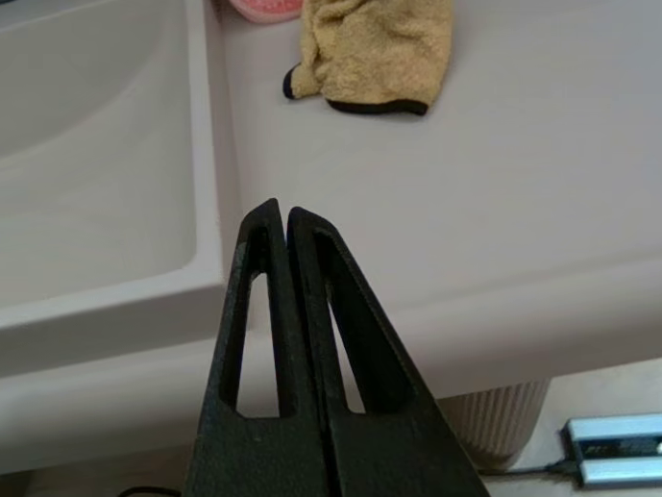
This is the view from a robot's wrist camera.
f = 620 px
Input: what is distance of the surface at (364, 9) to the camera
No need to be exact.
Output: 47 cm
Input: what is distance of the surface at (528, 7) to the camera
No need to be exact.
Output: 52 cm
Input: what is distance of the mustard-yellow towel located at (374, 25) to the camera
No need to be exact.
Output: 48 cm
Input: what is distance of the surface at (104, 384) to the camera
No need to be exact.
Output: 38 cm
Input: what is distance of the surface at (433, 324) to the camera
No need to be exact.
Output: 37 cm
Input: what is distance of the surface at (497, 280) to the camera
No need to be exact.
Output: 38 cm
